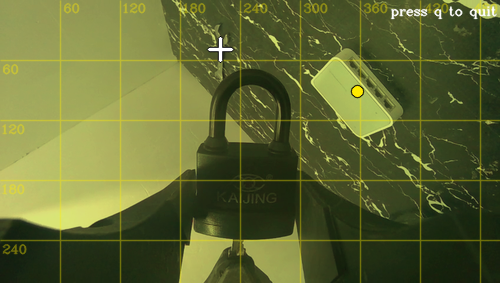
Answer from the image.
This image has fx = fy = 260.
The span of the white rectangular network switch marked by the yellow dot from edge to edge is 7 cm.
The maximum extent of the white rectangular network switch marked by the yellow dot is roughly 10 cm.
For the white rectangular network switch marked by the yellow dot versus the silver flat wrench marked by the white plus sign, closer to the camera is the white rectangular network switch.
